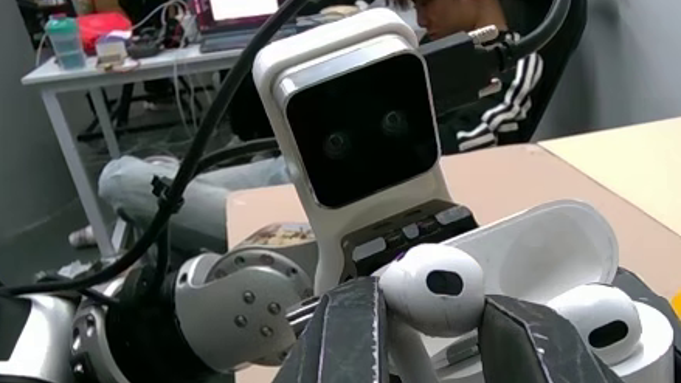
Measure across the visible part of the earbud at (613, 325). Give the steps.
Real size ≈ 1.5 cm
Opposite edges: (575, 288), (635, 347)
Size in pixels = √((635 - 575)² + (347 - 288)²) = 84 px
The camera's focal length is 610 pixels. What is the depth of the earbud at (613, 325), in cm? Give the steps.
Depth = focal length · real size / size in pixels = 610 · 1.5 / 84 = 10.9 cm
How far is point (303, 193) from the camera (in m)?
0.18
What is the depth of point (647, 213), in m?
0.58
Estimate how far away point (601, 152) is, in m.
0.74
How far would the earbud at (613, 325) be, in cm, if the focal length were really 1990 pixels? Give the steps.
Depth = focal length · real size / size in pixels = 1990 · 1.5 / 84 = 35.5 cm
